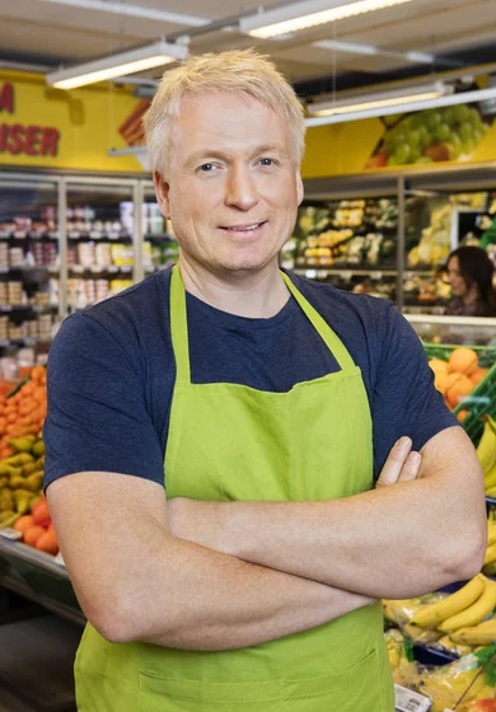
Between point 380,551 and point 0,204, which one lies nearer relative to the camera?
point 380,551

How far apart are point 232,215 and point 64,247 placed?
24.3ft

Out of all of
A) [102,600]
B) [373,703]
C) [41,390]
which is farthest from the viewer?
[41,390]

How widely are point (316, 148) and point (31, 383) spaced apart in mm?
5548

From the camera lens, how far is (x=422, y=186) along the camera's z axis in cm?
840

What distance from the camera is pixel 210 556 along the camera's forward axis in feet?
4.52

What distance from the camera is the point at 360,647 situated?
61.1 inches

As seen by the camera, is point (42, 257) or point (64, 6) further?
point (42, 257)

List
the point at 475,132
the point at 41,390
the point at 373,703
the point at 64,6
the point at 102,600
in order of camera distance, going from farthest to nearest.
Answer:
the point at 475,132 → the point at 64,6 → the point at 41,390 → the point at 373,703 → the point at 102,600

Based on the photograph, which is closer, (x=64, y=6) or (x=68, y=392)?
(x=68, y=392)

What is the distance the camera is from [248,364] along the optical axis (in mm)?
1522

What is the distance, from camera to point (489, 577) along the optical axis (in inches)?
105

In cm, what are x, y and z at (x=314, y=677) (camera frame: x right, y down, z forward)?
(10, 49, 149)

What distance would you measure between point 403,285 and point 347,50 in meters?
2.02

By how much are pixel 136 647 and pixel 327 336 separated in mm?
575

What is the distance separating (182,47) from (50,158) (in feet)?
11.1

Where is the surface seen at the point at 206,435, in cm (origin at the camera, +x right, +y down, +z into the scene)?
(-6, 12, 147)

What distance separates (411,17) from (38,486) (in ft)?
16.0

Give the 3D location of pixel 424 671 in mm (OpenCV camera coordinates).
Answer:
(432, 774, 2410)

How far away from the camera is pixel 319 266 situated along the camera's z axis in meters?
9.53

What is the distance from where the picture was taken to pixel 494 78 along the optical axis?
26.3 feet

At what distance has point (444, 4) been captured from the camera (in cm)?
684

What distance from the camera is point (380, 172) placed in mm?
8671
